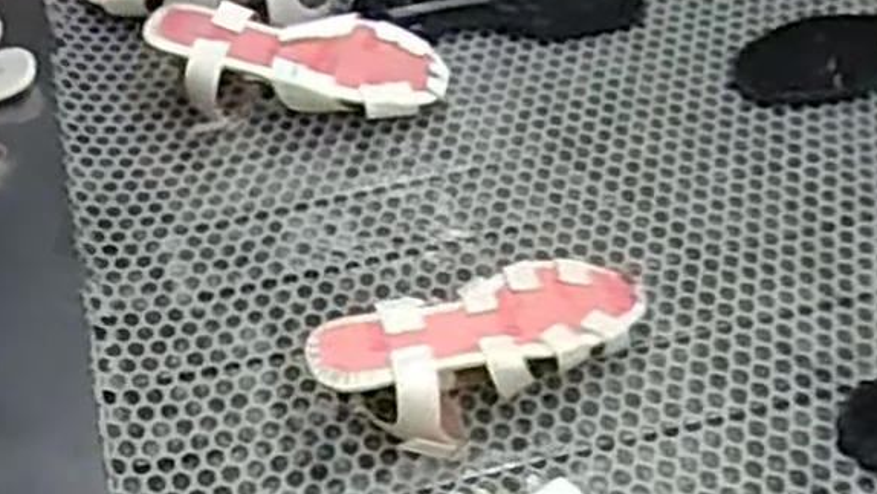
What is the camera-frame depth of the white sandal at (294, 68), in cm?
97.1
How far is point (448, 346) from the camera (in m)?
0.742
